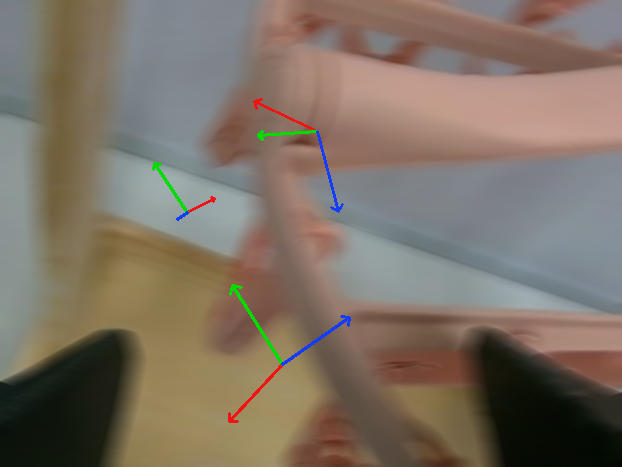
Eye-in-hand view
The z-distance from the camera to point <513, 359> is 11.8cm.
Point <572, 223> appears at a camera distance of 69.0cm.
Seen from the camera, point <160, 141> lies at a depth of 66.0cm.
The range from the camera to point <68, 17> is 18.1cm.
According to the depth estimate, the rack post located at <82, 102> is 21.8cm from the camera.
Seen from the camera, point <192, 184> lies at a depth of 64.5cm.
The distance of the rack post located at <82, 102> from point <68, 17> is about 4.2cm.
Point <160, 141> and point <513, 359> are 59.5cm apart.
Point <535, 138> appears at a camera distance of 16.4cm.
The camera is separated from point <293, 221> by 14.3cm.
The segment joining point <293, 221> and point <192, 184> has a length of 52.0cm.
